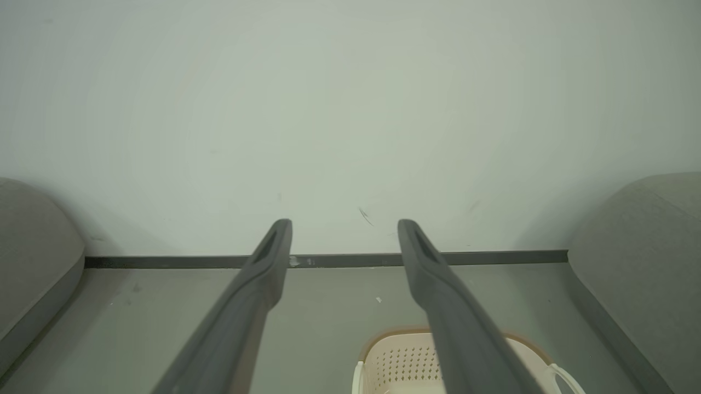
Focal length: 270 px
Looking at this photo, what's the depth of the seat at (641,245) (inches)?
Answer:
About 16.1 inches.
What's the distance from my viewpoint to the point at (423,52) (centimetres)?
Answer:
About 45.9 centimetres from the camera.
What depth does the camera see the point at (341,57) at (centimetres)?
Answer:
I'd say 46.7 centimetres.
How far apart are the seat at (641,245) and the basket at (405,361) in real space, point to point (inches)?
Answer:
Just about 17.2 inches.
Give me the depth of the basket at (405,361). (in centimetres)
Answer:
Close to 44.4 centimetres.
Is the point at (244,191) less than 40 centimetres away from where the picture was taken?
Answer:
no
